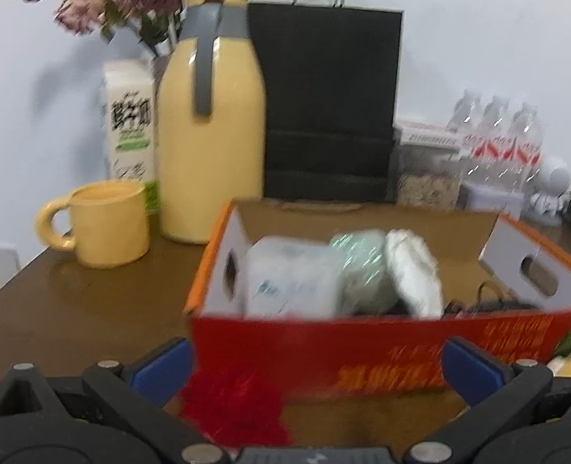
Comparing how far the flower at pixel 234,404 and the paper bag at pixel 331,103 are from the camera, the nearer is the flower.
Measured from the camera, the mug at pixel 108,223 is 393mm away.
From the look of it, the wrapped pack at pixel 292,284 is 251mm from the camera.
The jug at pixel 213,140 lies at roughly 434mm from the camera.
Between the carton at pixel 132,129 and the open cardboard box at pixel 404,339, the one closer to the camera is the open cardboard box.
The segment joining the carton at pixel 132,129 and the open cardboard box at pixel 404,339 has a length of 468mm.
Along the optical axis, the surface at 172,175 is offset behind the crumpled cloth at pixel 417,278 by 193mm.
